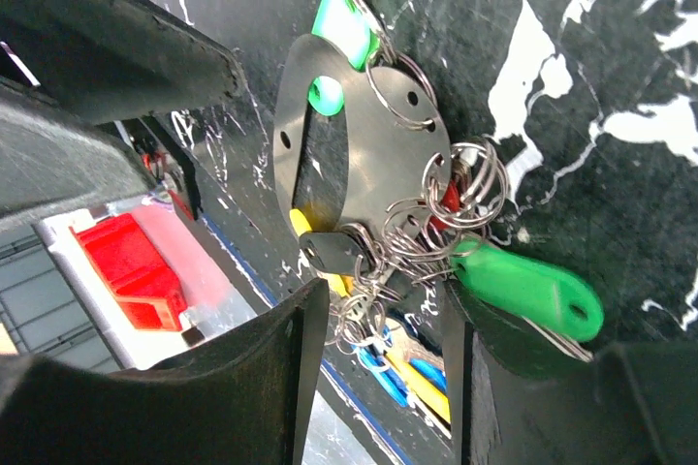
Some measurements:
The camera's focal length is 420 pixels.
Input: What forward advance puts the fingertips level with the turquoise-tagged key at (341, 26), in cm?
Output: 4.6 cm
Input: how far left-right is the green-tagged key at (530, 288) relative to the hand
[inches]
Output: right: 1.7 in
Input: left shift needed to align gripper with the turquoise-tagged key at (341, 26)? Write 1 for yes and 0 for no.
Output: 1
